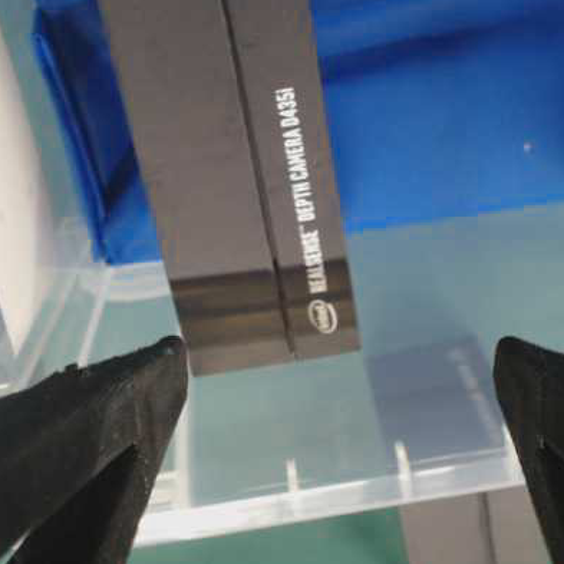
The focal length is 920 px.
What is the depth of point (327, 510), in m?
0.248
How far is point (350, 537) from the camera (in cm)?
47.2
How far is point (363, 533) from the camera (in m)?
0.472
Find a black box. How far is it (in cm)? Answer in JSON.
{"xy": [217, 62], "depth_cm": 23.9}
